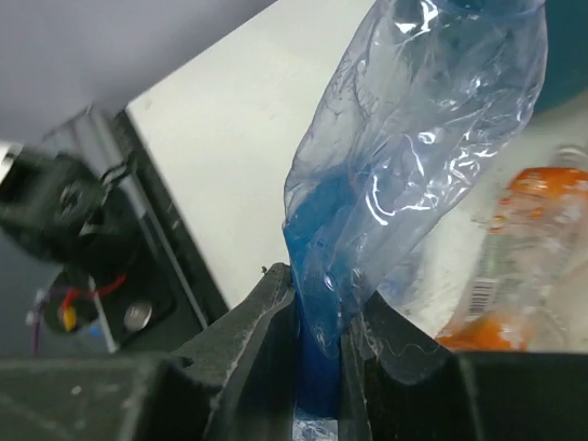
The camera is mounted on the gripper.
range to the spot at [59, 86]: 25.9 in
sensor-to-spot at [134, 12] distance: 25.1 in
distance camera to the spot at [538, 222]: 12.7 in
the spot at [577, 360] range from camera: 1.3 in
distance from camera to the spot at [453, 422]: 1.3 in
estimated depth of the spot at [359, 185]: 4.3 in
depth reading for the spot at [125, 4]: 24.7 in
